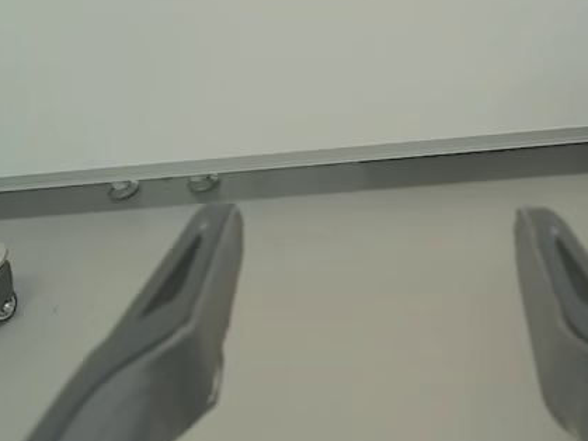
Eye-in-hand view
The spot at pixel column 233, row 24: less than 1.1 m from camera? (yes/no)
yes
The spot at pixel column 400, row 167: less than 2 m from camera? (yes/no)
yes
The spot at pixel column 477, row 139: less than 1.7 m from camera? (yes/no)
yes
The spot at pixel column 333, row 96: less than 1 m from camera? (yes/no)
yes
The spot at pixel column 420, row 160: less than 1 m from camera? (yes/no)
yes
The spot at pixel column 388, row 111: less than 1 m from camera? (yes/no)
yes
